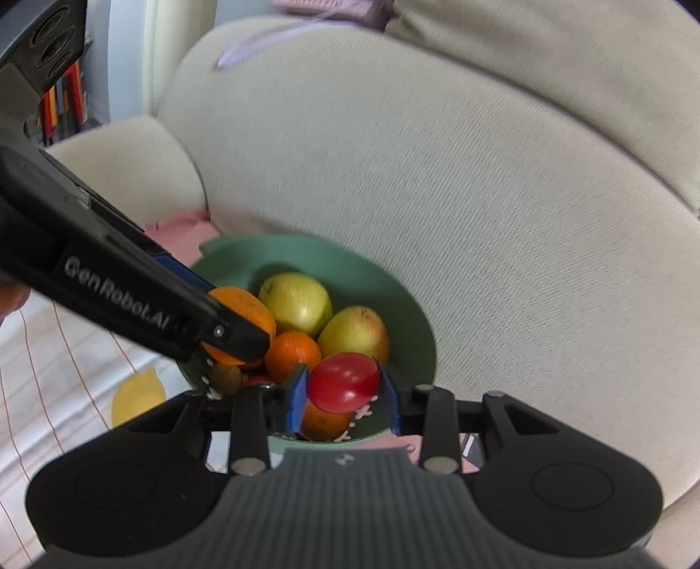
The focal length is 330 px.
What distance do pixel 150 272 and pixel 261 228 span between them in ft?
0.840

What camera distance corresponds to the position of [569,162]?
0.192 meters

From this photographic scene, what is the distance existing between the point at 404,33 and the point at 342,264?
0.265m

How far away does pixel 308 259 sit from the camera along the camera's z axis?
27.9cm

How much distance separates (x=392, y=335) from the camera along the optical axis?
0.249 m

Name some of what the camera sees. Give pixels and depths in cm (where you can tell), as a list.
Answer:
- white checked cloth [66,350]
- red tomato [344,383]: 11.7 cm

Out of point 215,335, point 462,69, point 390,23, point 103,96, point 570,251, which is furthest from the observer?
point 103,96

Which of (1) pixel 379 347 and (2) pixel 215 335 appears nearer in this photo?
(2) pixel 215 335

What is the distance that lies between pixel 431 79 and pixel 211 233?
0.311 metres

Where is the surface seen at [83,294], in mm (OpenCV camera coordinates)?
(-70, 0, 66)

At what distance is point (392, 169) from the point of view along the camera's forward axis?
0.252 m

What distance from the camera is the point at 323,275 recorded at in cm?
28.1

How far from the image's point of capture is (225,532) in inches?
1.49

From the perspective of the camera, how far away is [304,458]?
5.8 cm

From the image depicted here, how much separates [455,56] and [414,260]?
20.9cm

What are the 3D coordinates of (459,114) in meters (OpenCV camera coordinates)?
(0.087, -0.143, 0.225)

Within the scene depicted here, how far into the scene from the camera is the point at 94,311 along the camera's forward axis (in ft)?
0.231

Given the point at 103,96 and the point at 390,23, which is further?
the point at 103,96
